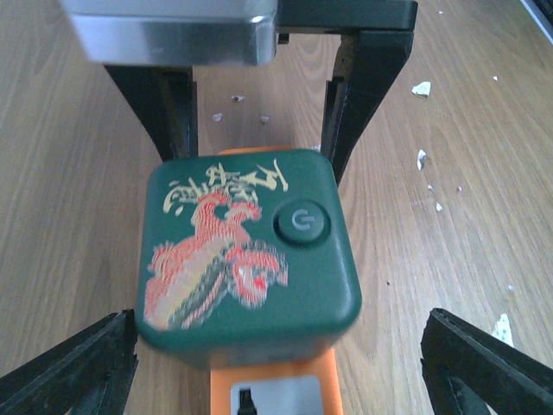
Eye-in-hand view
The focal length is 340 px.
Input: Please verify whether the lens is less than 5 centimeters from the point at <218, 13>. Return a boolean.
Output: false
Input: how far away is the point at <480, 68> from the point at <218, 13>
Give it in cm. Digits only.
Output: 26.8
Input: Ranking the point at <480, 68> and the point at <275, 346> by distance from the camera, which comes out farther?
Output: point at <480, 68>
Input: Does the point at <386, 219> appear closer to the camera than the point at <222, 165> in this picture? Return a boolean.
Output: false
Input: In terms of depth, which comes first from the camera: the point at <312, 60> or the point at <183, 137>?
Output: point at <183, 137>
